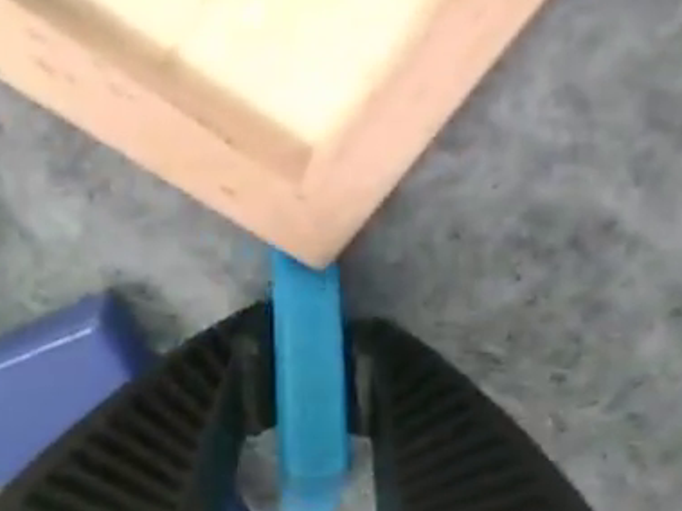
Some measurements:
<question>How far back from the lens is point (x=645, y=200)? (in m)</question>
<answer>0.111 m</answer>
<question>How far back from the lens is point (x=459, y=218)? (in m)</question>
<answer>0.112 m</answer>
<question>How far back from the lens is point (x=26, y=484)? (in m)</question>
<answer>0.089 m</answer>
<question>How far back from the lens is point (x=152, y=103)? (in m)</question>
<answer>0.094 m</answer>
